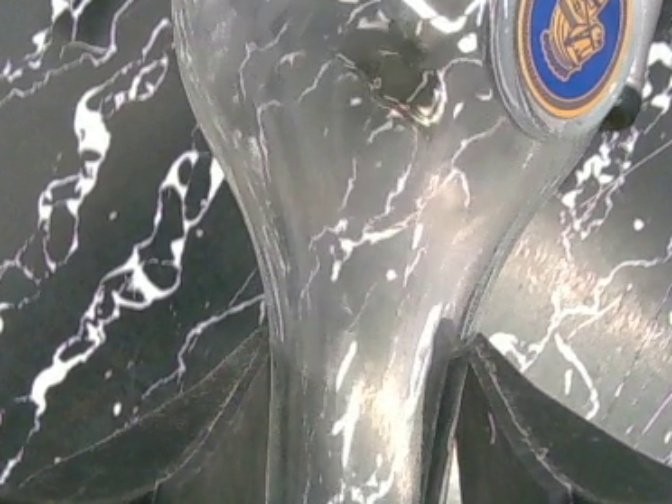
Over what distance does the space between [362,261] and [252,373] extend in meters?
0.026

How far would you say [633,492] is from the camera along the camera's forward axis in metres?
0.067

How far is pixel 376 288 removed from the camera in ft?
0.380

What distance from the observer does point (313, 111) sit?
11.0 centimetres

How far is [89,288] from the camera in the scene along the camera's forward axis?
1.031ft

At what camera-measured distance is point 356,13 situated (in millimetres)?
106

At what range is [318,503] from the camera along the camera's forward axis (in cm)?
11.5

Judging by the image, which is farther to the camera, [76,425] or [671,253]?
[671,253]

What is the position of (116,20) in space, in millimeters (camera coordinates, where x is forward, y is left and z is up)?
(355, 108, 114)

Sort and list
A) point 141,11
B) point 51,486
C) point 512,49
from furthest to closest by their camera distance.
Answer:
1. point 141,11
2. point 512,49
3. point 51,486

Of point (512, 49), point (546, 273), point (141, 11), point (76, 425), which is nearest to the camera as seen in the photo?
point (512, 49)

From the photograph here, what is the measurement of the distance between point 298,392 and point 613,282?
10.10 inches

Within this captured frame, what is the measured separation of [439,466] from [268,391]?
33 millimetres

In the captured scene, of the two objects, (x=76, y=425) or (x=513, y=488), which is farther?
(x=76, y=425)

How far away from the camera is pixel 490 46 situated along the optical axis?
10.7 cm

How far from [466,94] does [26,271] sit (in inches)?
10.22

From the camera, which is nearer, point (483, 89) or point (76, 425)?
point (483, 89)

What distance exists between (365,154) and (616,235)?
0.876ft

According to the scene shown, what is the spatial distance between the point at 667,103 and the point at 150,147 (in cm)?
26.6

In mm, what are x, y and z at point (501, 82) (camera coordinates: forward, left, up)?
(109, -26, 26)

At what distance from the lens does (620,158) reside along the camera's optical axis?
1.165 ft

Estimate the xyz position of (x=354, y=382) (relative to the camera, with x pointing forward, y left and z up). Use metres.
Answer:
(0.117, -0.003, -0.021)

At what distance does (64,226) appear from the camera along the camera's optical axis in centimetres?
32.2
